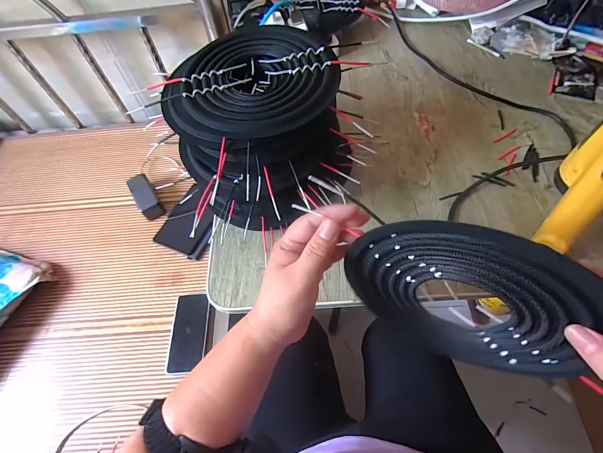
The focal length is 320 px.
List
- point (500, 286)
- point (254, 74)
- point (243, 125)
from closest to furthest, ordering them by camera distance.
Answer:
1. point (500, 286)
2. point (243, 125)
3. point (254, 74)

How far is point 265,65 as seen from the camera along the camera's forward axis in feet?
1.19

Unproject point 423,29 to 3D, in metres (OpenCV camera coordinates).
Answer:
(0.243, -0.393, 0.631)

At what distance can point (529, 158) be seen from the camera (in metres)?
0.45

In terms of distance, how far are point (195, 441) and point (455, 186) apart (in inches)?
16.30

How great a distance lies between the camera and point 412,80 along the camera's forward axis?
1.822 feet

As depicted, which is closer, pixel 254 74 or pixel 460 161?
pixel 254 74

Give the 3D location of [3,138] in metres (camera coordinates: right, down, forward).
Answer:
(-1.015, -0.300, 1.074)

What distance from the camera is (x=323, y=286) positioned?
380mm

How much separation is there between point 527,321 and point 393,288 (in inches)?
3.63

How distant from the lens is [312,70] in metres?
0.34

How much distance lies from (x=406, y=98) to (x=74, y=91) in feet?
3.41

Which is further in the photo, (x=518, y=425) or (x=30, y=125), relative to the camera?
(x=30, y=125)

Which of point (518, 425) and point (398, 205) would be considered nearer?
point (398, 205)

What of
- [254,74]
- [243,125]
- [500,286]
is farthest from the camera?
[254,74]

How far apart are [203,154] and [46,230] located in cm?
81.0

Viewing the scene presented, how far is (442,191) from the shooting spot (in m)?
0.44

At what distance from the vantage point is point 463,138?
0.48m

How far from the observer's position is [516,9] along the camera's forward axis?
566 millimetres

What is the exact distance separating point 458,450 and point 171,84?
0.60m

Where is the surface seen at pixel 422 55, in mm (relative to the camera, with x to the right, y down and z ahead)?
(224, -317, 585)

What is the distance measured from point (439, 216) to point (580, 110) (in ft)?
1.03

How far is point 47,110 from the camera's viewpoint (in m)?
1.07
